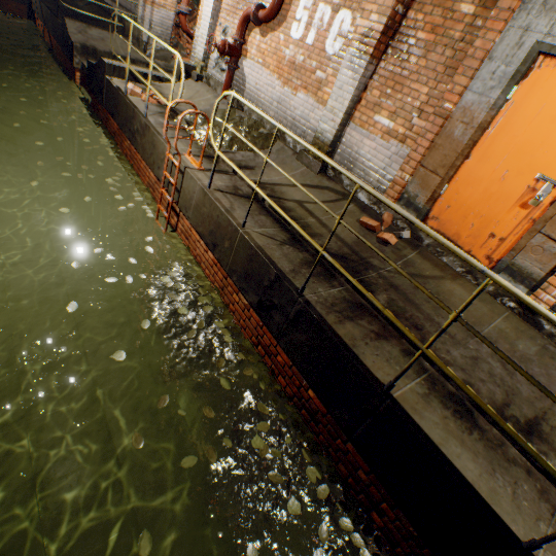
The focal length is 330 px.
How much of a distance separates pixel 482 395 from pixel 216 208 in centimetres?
367

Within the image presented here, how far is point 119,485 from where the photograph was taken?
19.0ft

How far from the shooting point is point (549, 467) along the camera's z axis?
2111 millimetres

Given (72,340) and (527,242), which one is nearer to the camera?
(527,242)

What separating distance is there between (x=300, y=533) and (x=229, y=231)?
3.85 m

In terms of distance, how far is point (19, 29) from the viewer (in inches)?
565

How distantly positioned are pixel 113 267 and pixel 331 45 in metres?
7.26

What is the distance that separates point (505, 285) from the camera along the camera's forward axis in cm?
214

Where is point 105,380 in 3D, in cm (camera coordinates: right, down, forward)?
(-367, 216, 695)

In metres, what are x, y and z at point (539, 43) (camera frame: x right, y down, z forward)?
(2.71, -2.45, 3.45)

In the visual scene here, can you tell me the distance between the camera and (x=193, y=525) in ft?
18.0

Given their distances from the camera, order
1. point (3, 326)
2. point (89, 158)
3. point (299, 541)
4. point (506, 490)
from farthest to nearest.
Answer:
point (89, 158), point (3, 326), point (299, 541), point (506, 490)

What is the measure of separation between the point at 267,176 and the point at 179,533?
6056 millimetres

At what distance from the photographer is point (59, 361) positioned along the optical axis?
7.11m

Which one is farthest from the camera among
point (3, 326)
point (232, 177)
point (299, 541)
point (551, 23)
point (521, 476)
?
point (3, 326)

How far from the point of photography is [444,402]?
10.1 feet

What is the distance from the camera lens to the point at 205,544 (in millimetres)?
5351

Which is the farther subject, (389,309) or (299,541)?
(299,541)

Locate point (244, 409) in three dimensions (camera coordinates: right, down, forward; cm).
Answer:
(-49, 186, 473)

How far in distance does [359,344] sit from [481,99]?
3.27m

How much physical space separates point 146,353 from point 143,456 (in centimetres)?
200

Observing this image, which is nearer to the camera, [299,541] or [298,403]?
[298,403]

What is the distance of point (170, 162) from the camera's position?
5.39 metres
